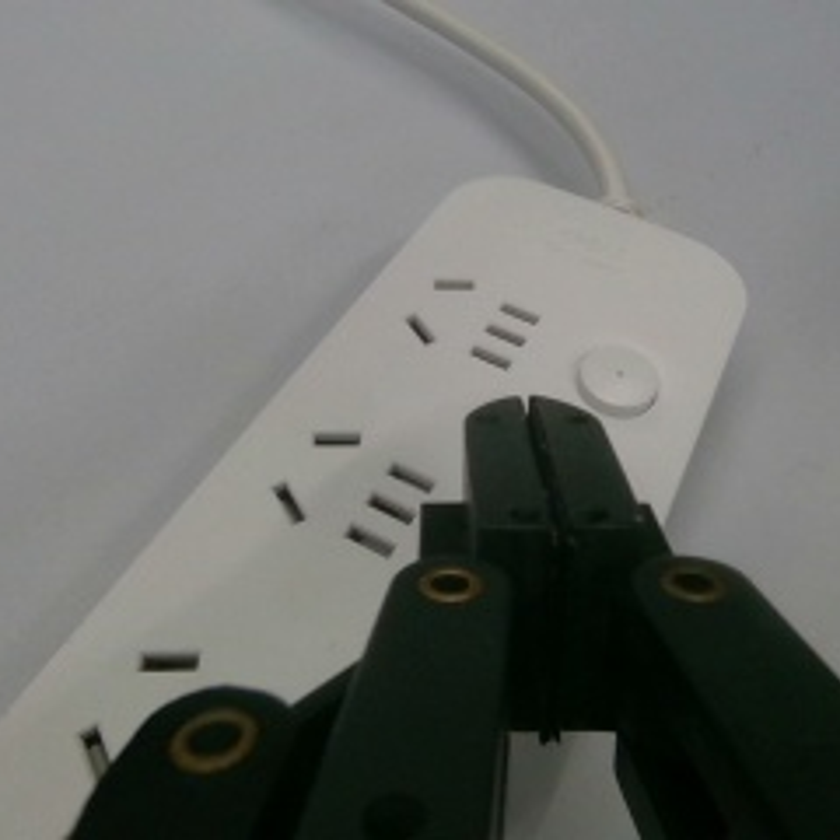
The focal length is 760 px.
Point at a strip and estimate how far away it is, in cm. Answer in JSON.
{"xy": [407, 456], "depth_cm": 12.2}
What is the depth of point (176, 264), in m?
0.187
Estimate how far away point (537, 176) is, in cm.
21.7
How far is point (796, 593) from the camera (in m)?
0.146
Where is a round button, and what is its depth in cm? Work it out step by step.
Position in the image: (617, 379)
Endpoints: (579, 381), (656, 381)
Span in the image = 656 − 579 = 77 px
Actual span ≈ 1.4 cm
Depth = focal length × actual span ÷ span in the image = 760 × 1.4 ÷ 77 = 13.8 cm
